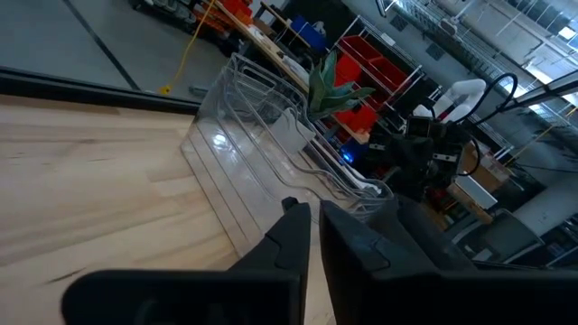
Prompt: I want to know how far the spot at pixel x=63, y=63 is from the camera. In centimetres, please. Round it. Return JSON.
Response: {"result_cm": 183}

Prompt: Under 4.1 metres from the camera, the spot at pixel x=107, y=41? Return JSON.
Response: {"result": true}

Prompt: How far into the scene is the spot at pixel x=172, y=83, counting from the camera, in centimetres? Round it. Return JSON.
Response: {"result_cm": 260}

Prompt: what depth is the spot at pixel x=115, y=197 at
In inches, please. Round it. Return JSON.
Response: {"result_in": 11}

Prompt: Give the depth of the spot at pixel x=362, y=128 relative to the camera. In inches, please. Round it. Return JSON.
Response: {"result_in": 98}

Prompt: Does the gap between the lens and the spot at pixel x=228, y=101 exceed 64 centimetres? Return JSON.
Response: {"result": false}

